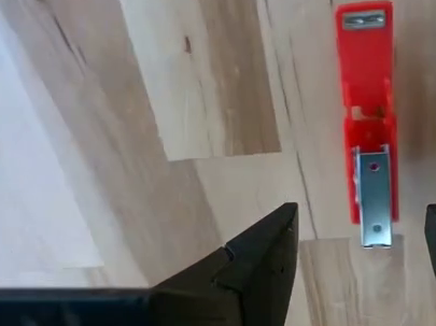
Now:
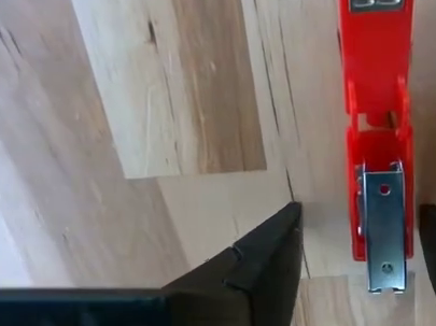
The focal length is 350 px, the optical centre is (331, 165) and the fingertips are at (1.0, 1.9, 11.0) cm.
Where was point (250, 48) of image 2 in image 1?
[266, 55]
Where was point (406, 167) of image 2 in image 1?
[391, 149]
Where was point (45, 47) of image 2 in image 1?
[104, 58]
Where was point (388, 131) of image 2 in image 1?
[378, 120]
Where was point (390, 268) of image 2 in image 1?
[379, 228]
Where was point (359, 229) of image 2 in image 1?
[355, 199]
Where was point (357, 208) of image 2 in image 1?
[354, 182]
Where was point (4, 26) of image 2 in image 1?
[74, 42]
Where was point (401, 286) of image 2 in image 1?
[388, 242]
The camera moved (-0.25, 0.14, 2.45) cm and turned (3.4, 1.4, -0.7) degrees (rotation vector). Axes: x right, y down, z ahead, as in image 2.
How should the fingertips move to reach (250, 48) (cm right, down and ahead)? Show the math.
Same point in image 1: (266, 55)
Lens distortion: small
Without the rotation = (266, 55) rotated by (-3.4, -1.4, 0.7) degrees = (259, 76)
Parallax in y = 76 - 48 = 28 px
Pixels from centre = 76 - 165 = -89 px
Depth = (focal length * move down - pixels from centre * move ahead) / parallax = (350 * 0.14 - (-89) * 2.45) / 28 = (49 - (-218.05)) / 28 = 267.05 / 28 = 9.5 cm
Right of the camera = (x - centre x) * depth / focal length = (250 - 331) * 9.5 / 350 = -2.2 cm
Down from the camera = (y - centre y) * depth / focal length = (48 - 165) * 9.5 / 350 = -3.2 cm
From the fingertips = (right, down, depth) - fingertips = (-2.2, -3.2, 9.5) - (1.0, 1.9, 11.0) = (-3.2, -5.1, -1.5) cm
If I closed now, would that point be between the fingertips? no
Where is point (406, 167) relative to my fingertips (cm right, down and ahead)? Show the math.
Same point in image 1: (391, 149)
Lens distortion: small
Without the rotation = (391, 149) rotated by (-3.4, -1.4, 0.7) degrees = (382, 170)
Parallax in x = 382 - 406 = -24 px
Pixels from centre = 382 - 331 = 51 px
Depth = (focal length * move right - pixels from centre * move ahead) / parallax = (350 * (-0.25) - 51 * 2.45) / (-24) = (-87.5 - 124.95) / (-24) = -212.45 / (-24) = 8.9 cm
Right of the camera = (x - centre x) * depth / focal length = (406 - 331) * 8.9 / 350 = 1.9 cm
Down from the camera = (y - centre y) * depth / focal length = (167 - 165) * 8.9 / 350 = 0.1 cm
From the fingertips = (right, down, depth) - fingertips = (1.9, 0.1, 8.9) - (1.0, 1.9, 11.0) = (0.9, -1.8, -2.1) cm
If I closed now, would that point be between the fingertips? no
